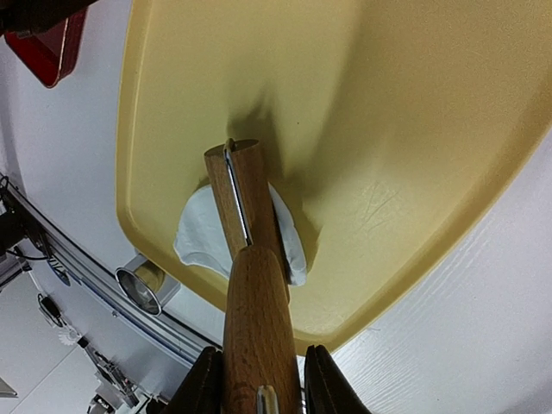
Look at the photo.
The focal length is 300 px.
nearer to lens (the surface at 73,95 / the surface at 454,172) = the surface at 454,172
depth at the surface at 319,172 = 0.152 m
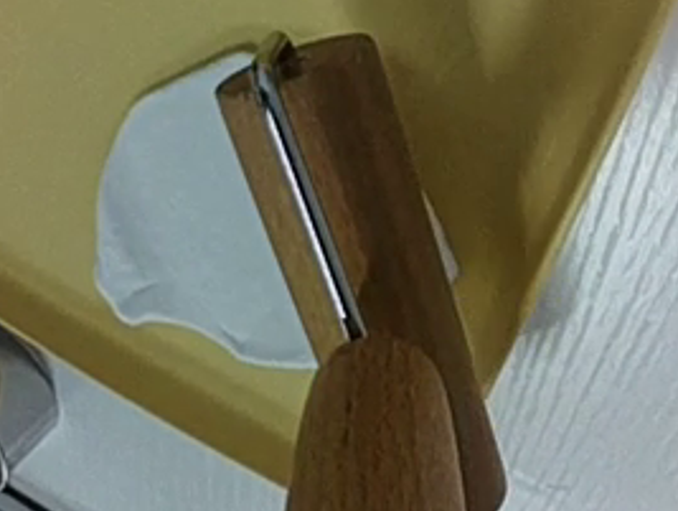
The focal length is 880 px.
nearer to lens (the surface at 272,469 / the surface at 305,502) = the surface at 305,502
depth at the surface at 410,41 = 0.186 m
